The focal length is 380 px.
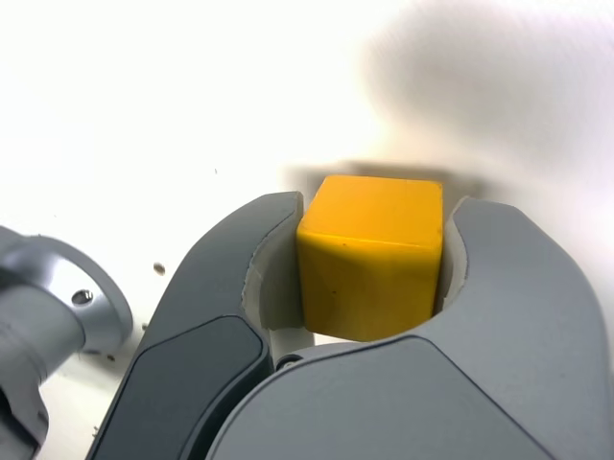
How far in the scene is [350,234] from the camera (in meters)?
0.102

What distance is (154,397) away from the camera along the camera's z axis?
0.204 ft

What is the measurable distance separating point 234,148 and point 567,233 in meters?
0.147

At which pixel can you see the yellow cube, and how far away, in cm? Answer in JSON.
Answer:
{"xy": [371, 254], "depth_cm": 9.9}

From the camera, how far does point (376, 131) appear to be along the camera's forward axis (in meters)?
0.153

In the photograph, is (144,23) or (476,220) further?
(144,23)

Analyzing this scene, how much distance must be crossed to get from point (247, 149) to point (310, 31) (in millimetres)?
58

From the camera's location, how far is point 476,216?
9.3 cm

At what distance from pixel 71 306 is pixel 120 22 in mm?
182

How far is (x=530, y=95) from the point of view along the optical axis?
13.0cm

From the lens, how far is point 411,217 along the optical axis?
4.22 inches

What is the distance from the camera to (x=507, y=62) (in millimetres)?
127

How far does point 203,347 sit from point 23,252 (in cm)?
24.6

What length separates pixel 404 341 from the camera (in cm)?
6.2

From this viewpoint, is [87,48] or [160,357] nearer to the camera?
[160,357]

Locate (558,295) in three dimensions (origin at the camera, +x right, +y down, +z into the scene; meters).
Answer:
(0.047, 0.012, 0.068)

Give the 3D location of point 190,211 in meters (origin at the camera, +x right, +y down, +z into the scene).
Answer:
(-0.062, -0.011, 0.204)
